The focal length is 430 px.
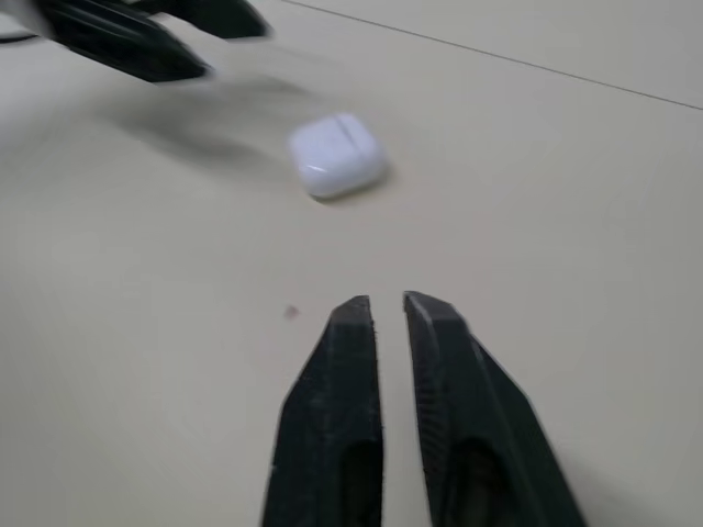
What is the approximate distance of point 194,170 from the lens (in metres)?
0.233

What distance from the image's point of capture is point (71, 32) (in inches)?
7.86

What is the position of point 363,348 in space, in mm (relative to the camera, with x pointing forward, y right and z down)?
(72, 2, 14)

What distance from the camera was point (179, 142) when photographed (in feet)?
0.835

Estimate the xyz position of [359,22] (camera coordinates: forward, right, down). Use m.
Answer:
(0.342, 0.005, -0.194)

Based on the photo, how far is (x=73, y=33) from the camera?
200 mm

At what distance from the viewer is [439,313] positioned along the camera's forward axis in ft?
0.268

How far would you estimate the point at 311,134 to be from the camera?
0.221m

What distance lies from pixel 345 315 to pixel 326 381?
0.016 meters

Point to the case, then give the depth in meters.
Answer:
(336, 154), 0.212 meters

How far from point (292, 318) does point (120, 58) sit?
15.3 cm

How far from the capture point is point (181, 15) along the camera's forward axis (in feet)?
0.821

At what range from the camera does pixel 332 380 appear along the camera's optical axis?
0.067 metres
